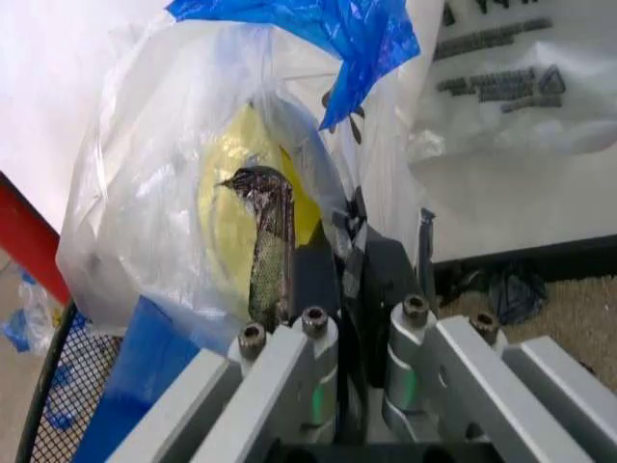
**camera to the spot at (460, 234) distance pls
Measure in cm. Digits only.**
42.8

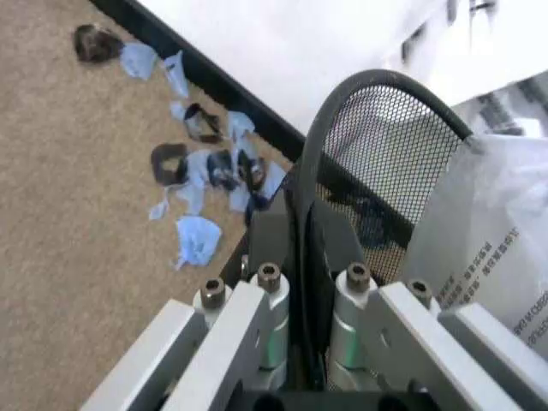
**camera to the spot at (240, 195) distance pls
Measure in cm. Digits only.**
44.1

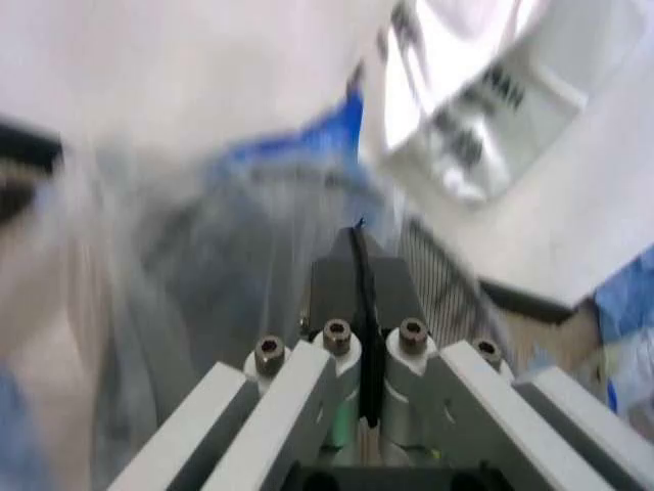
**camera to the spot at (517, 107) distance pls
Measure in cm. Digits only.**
39.0

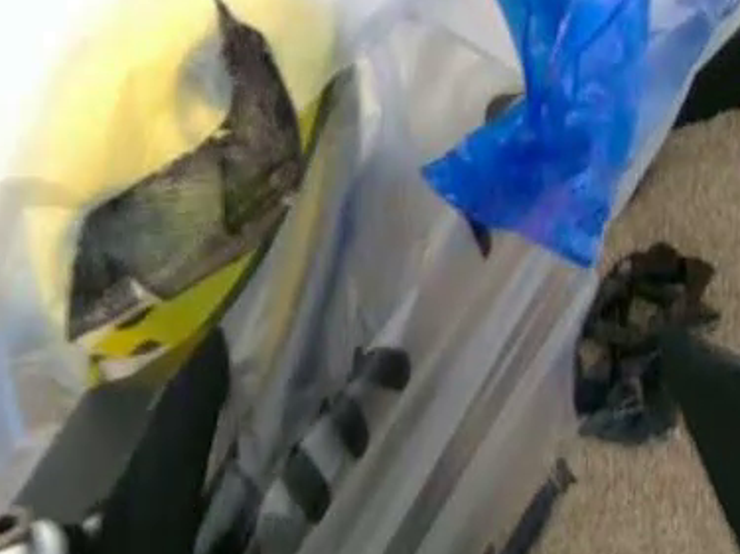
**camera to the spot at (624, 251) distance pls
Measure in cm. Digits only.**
42.4

